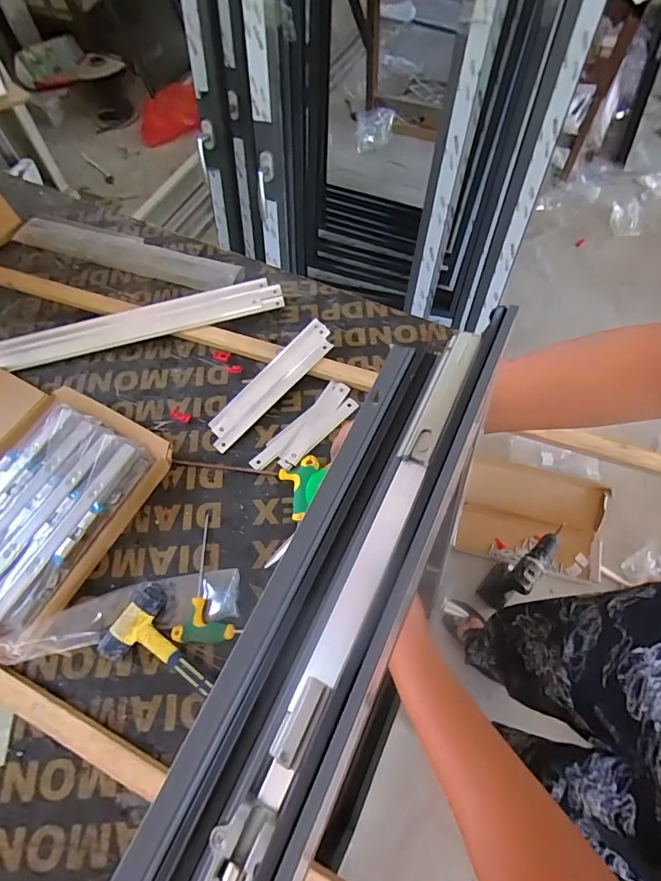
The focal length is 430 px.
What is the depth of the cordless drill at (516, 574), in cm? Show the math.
Opposite edges: (475, 594), (557, 546)
Physical size ~ 25.2 cm
Apparent size = sqrt((557 - 475)**2 + (594 - 546)**2) = 95 px
Distance = focal length * physical size / apparent size = 430 * 25.2 / 95 = 114.1 cm
